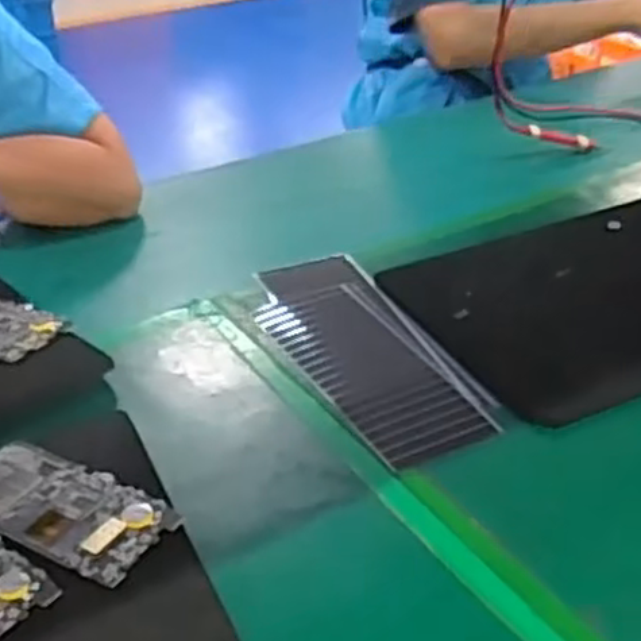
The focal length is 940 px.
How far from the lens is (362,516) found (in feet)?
2.02

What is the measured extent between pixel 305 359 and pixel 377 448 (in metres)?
0.13

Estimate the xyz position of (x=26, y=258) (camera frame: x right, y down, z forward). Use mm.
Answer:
(-295, -61, 966)

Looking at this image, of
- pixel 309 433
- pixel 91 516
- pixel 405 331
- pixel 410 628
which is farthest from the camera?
pixel 405 331

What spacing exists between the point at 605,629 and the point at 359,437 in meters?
0.22

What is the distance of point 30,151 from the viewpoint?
37.55 inches

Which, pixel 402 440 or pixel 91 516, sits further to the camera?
pixel 402 440

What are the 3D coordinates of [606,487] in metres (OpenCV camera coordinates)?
(0.196, 0.115, 0.636)

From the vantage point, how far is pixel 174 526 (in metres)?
0.60

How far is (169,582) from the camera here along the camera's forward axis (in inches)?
22.01

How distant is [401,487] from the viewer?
2.096 ft

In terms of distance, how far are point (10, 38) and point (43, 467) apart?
50.4 centimetres

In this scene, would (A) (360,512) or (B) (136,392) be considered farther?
(B) (136,392)

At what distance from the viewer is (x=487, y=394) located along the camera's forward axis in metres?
0.72

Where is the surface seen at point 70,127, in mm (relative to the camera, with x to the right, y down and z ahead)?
(-245, -187, 958)

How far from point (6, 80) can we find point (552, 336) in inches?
22.94

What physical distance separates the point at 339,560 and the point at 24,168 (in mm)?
568

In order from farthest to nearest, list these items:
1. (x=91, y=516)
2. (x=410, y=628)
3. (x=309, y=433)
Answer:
(x=309, y=433) → (x=91, y=516) → (x=410, y=628)

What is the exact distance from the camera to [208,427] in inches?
27.58

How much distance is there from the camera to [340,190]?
1.18 m

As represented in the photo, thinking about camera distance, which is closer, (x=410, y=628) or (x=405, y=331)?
(x=410, y=628)

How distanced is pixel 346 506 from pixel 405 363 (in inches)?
6.80

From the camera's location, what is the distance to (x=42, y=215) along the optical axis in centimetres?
98.5
